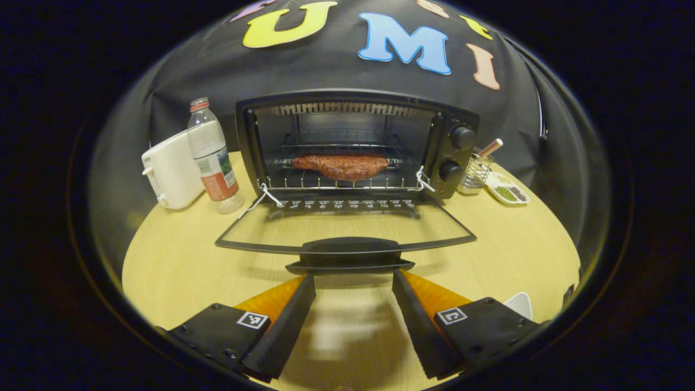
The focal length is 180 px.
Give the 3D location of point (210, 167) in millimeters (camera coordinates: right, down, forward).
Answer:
(-219, -58, 209)

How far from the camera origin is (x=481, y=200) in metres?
0.32

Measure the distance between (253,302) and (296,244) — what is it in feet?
0.46

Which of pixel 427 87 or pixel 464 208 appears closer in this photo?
pixel 464 208

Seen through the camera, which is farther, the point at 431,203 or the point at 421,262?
the point at 431,203

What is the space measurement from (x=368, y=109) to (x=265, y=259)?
25.7 cm

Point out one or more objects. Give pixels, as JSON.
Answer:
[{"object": "boxy black electric oven", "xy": [358, 146]}, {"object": "white rounded toaster", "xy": [170, 170]}, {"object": "wire rack", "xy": [336, 184]}, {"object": "clear plastic bottle", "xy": [213, 151]}, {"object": "small white dish", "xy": [507, 189]}, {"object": "wire mesh holder", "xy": [474, 174]}]

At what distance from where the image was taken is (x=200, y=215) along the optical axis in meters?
0.25

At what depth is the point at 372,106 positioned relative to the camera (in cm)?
18.8

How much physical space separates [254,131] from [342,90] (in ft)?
0.44

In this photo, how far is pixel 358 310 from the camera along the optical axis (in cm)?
14.7

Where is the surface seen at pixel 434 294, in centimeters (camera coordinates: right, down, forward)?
(5.8, 7.2, 8.8)

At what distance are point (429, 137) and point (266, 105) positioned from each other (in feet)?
0.76

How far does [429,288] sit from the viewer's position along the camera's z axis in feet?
0.33

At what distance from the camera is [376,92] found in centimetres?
17.0

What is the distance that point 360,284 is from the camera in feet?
0.57

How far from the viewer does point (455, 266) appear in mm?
187

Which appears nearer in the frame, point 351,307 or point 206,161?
point 351,307
